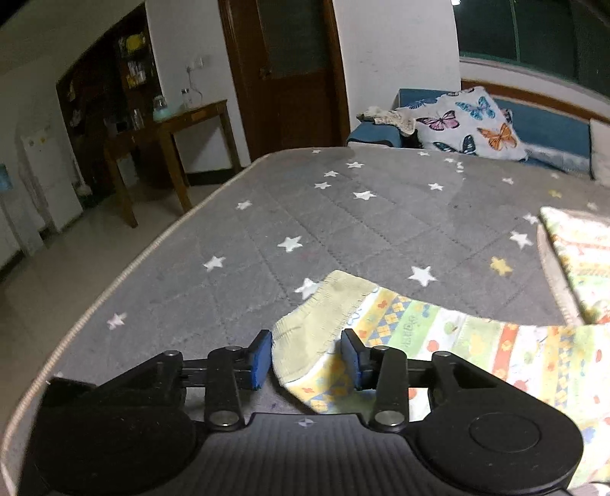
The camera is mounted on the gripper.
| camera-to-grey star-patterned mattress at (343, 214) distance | 30.6 centimetres. |
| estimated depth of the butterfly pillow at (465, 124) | 113.4 centimetres. |
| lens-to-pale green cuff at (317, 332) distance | 17.6 centimetres. |
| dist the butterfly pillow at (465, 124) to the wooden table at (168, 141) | 171.9 centimetres. |
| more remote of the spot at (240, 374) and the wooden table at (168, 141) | The wooden table at (168, 141). |
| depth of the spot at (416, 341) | 15.9 centimetres. |
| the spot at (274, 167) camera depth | 47.7 centimetres. |
